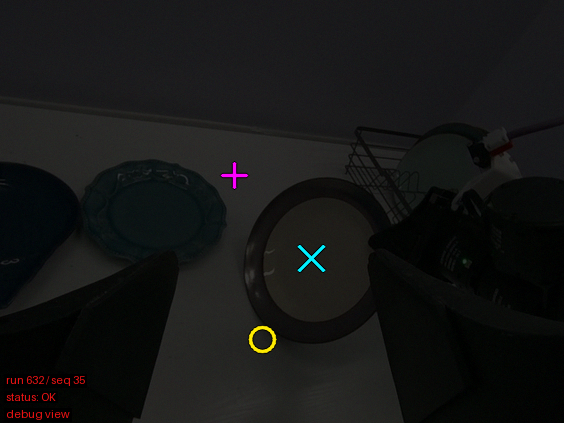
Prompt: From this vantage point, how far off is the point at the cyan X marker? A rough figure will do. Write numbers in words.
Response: four hundred seventy-seven millimetres

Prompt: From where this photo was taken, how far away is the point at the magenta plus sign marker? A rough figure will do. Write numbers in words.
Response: six hundred fifty millimetres

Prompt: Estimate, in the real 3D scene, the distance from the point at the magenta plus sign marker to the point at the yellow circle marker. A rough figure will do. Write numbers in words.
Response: three hundred twelve millimetres

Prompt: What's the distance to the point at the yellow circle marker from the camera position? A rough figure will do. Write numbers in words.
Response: four hundred fifty-four millimetres

